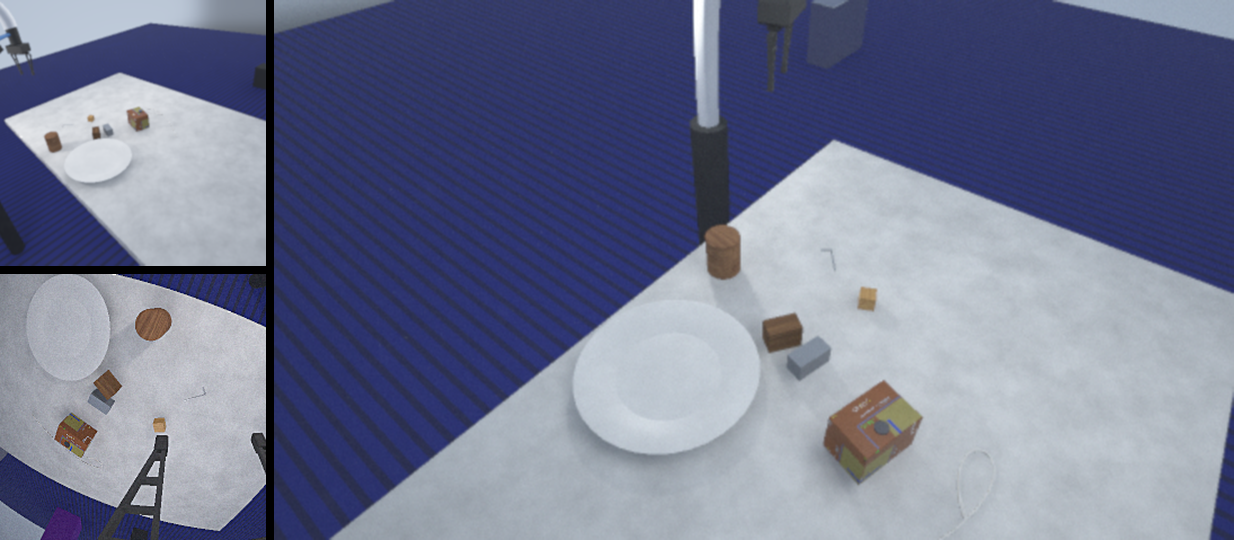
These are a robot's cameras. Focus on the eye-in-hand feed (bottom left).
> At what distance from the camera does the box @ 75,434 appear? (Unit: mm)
547 millimetres, roughly.
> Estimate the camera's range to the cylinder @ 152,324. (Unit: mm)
337 millimetres, roughly.
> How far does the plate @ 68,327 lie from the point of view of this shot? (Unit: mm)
467 millimetres or so.
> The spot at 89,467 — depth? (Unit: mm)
705 millimetres or so.
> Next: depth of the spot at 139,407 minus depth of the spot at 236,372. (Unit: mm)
Depth difference is 117 millimetres.
